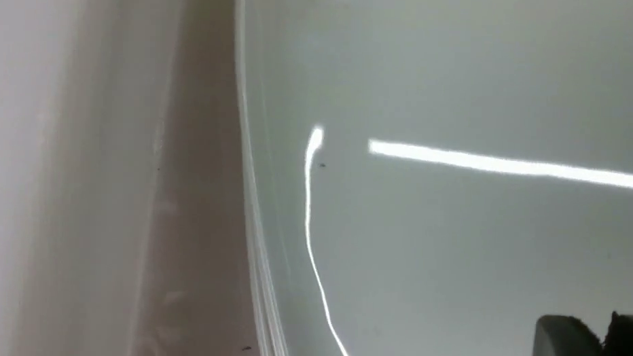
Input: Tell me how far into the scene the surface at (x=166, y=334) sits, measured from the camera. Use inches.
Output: I'd estimate 9.6 in.
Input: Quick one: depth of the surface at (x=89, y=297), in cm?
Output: It's 23.9 cm away.
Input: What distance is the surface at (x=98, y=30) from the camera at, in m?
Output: 0.243 m.
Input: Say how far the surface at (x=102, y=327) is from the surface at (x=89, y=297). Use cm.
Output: Approximately 1.2 cm.
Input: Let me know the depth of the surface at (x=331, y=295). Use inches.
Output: The depth is 9.3 in.
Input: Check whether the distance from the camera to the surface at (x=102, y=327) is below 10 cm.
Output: Nope
